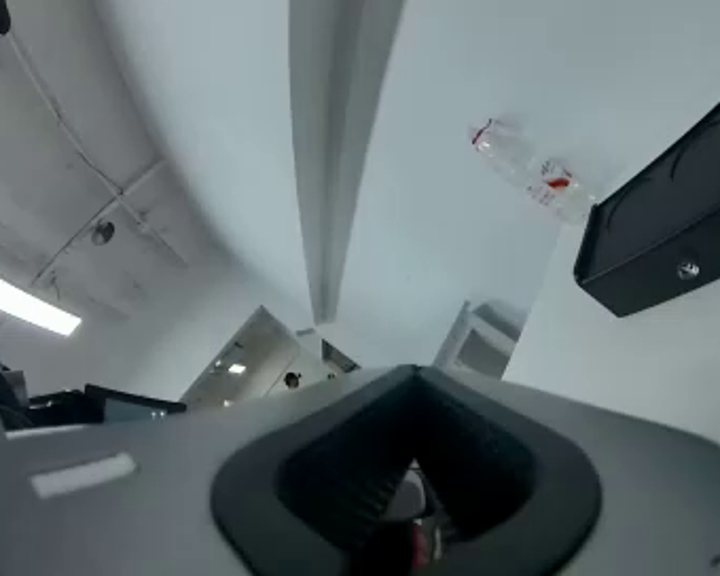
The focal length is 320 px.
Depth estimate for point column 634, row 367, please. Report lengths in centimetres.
~25 cm.

